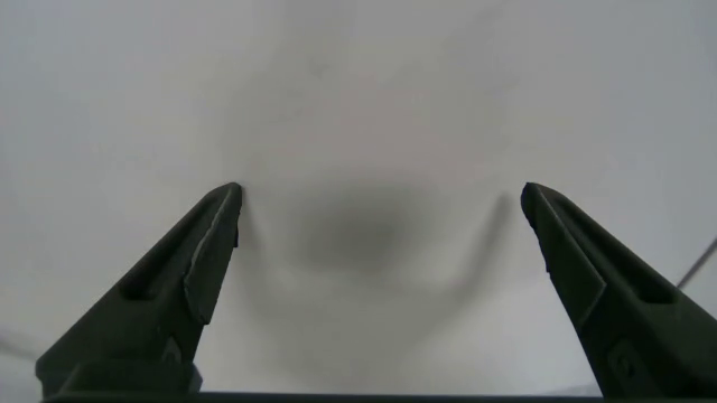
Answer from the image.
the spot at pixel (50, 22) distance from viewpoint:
10.9 centimeters
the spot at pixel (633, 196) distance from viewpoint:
18.2 centimeters
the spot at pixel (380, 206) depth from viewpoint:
16.0 centimeters
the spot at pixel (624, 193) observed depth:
18.0 centimeters
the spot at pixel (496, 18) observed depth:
11.5 centimeters
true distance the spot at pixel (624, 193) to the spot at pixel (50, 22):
23.9 centimeters
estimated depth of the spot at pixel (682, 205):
19.0 centimeters
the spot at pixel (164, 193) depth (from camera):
16.4 centimeters
